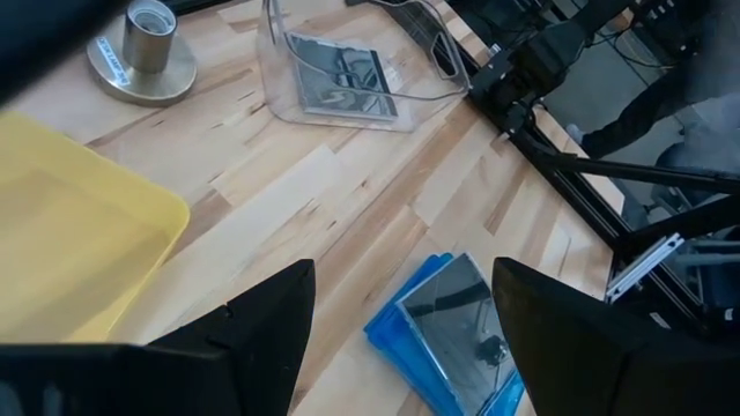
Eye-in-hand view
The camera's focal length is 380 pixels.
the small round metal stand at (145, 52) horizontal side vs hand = left
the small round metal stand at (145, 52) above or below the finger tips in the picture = above
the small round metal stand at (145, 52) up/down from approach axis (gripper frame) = 3.0 inches up
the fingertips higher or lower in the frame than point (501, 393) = higher
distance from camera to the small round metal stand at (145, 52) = 13.6 inches
